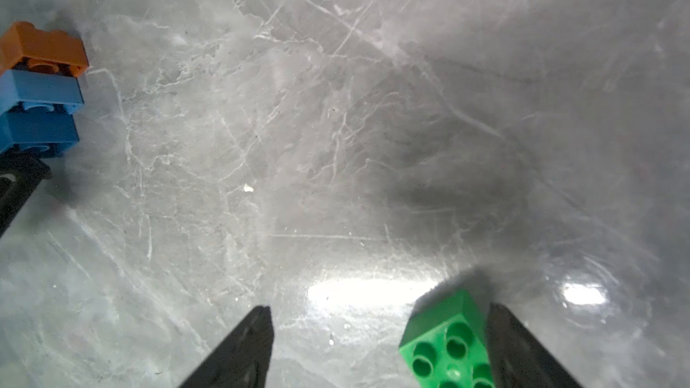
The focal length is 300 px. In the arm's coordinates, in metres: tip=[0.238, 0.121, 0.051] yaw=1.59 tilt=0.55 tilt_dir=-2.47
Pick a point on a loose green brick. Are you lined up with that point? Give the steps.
Loose green brick: pixel (449, 354)
Where the gripper would land: (405, 267)
Gap right in the image ~ 0.022 m
Gap up in the image ~ -0.018 m
Image right, in the arm's axes = (cos(yaw), sin(yaw)) = (cos(1.59), sin(1.59)) = (-0.019, 1.000)
Image up, in the arm's axes = (-sin(yaw), cos(yaw)) = (-1.000, -0.019)
Move = gap right * image right + gap up * image up = 0.022 * (-0.019, 1.000) + (-0.018) * (-1.000, -0.019) = (0.018, 0.022) m
New position = tip + move = (0.238, 0.121) + (0.018, 0.022) = (0.256, 0.143) m
Length of the move = sqrt(0.018**2 + 0.022**2) = 0.028 m
Lined up (within 0.02 m)? 0.028 >= 0.02, so no
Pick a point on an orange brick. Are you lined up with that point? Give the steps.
Orange brick: pixel (39, 47)
Where the gripper would land: (405, 267)
Gap right in the image ~ -0.227 m
Gap up in the image ~ 0.107 m
Image right, in the arm's axes = (cos(yaw), sin(yaw)) = (cos(1.59), sin(1.59)) = (-0.019, 1.000)
Image up, in the arm's axes = (-sin(yaw), cos(yaw)) = (-1.000, -0.019)
Move = gap right * image right + gap up * image up = -0.227 * (-0.019, 1.000) + 0.107 * (-1.000, -0.019) = (-0.103, -0.229) m
New position = tip + move = (0.238, 0.121) + (-0.103, -0.229) = (0.135, -0.108) m
Length of the move = sqrt((-0.103)**2 + (-0.229)**2) = 0.251 m
Lined up (within 0.02 m)? 0.251 >= 0.02, so no
